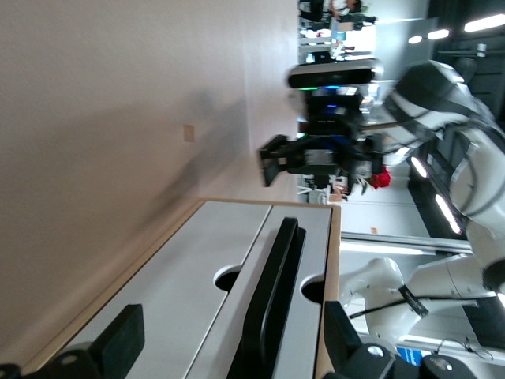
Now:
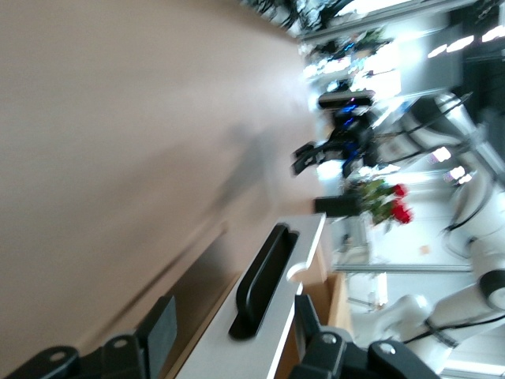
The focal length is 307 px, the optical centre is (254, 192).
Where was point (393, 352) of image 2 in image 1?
on the gripper
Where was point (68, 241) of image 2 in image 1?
out of view
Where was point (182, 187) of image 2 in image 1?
[135, 45]
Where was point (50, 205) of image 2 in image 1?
out of view
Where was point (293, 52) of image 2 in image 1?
out of view
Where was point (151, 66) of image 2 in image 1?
out of view
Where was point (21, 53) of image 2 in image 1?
out of view
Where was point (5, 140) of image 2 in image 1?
out of view
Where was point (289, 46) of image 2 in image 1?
out of view
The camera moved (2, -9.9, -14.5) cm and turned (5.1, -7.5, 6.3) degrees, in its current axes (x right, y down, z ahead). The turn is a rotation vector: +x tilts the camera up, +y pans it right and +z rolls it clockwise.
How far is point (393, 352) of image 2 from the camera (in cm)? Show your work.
In image 1: it moves with the camera, so can't triangulate
Estimated depth ≈ 10.1 cm
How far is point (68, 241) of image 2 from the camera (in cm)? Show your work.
In image 1: out of view, so can't triangulate
Estimated depth ≈ 29.6 cm
